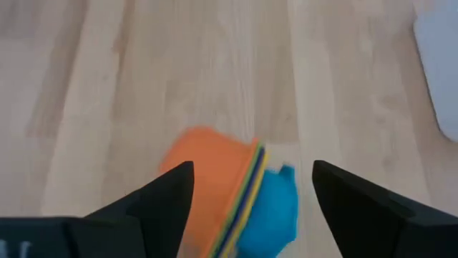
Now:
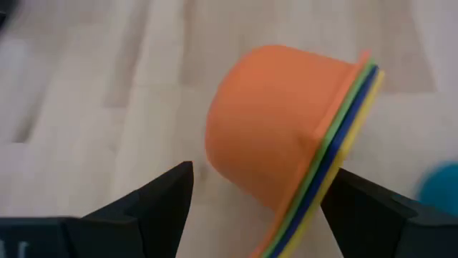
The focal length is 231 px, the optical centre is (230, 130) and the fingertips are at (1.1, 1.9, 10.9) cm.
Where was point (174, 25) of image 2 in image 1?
[108, 59]
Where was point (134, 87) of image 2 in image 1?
[63, 118]
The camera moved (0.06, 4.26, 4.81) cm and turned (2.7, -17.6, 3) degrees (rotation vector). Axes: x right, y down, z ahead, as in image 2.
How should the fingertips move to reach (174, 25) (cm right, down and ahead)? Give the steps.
Same point in image 1: (108, 59)
Lens distortion: small
Without the rotation = (108, 59) rotated by (-2.7, 17.6, -3) degrees = (186, 81)
Disparity in y = 81 − 25 = 56 px
Pixels from centre = 81 − 130 = -49 px
Depth = (focal length × move down − pixels from centre × move ahead) / disparity = (231 × 4.26 − (-49) × 4.81) / 56 = (984.06 − (-235.69)) / 56 = 1219.75 / 56 = 21.8 cm
Right of the camera = (x − centre x) × depth / focal length = (174 − 230) × 21.8 / 231 = -5.3 cm
Down from the camera = (y − centre y) × depth / focal length = (25 − 130) × 21.8 / 231 = -9.9 cm
Offset = (right, down, depth) − fingertips = (-5.3, -9.9, 21.8) − (1.1, 1.9, 10.9) = (-6.4, -11.8, 10.9) cm
Between the fingers? no
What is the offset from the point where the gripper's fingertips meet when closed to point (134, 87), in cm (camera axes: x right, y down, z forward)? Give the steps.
Same point in image 1: (63, 118)
Lens distortion: small
Without the rotation = (63, 118) rotated by (-2.7, 17.6, -3) degrees = (154, 136)
Disparity in y = 136 − 87 = 49 px
Pixels from centre = 136 − 130 = 6 px
Depth = (focal length × move down − pixels from centre × move ahead) / disparity = (231 × 4.26 − 6 × 4.81) / 49 = (984.06 − 28.86) / 49 = 955.2 / 49 = 19.5 cm
Right of the camera = (x − centre x) × depth / focal length = (134 − 230) × 19.5 / 231 = -8.1 cm
Down from the camera = (y − centre y) × depth / focal length = (87 − 130) × 19.5 / 231 = -3.6 cm
Offset = (right, down, depth) − fingertips = (-8.1, -3.6, 19.5) − (1.1, 1.9, 10.9) = (-9.2, -5.5, 8.6) cm
Between the fingers? no
